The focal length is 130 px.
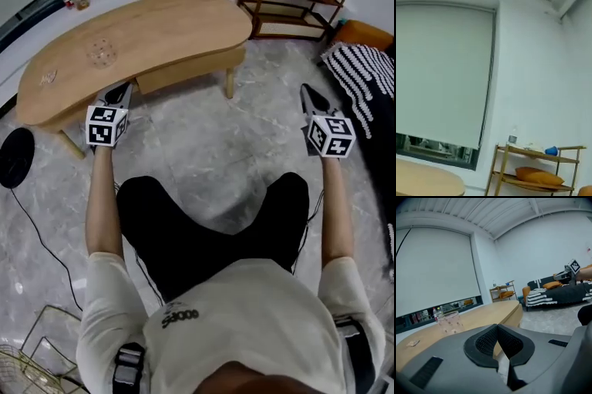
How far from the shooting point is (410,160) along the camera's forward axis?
1060 mm

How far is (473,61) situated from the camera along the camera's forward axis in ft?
5.261

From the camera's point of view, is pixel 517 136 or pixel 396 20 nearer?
pixel 517 136

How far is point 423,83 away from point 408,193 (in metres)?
1.266

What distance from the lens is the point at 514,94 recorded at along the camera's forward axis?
136.9 centimetres

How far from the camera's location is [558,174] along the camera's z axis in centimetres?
122.4

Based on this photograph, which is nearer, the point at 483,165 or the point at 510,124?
the point at 483,165

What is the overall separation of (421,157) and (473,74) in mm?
1109

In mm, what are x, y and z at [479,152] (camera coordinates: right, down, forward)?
(-120, 548, 1292)

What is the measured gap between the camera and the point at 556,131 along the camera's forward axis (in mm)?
1410

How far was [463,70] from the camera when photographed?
1.518 m

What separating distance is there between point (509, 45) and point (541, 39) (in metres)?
0.506

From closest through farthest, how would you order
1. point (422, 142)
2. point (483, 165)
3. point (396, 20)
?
point (483, 165) < point (422, 142) < point (396, 20)

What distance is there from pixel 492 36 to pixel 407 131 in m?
1.588

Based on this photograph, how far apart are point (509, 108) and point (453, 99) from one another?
573mm

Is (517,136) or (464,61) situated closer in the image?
(517,136)

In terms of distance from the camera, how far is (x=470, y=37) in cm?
171.0

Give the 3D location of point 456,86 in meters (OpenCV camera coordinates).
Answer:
(-0.396, -0.133, 1.429)

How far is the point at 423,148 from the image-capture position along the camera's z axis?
3.913ft

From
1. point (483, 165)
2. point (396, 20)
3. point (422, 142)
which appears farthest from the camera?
point (396, 20)

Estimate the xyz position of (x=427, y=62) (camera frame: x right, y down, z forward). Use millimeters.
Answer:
(-722, -437, 1411)

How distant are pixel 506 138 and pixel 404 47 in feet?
5.122

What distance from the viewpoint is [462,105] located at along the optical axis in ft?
4.544
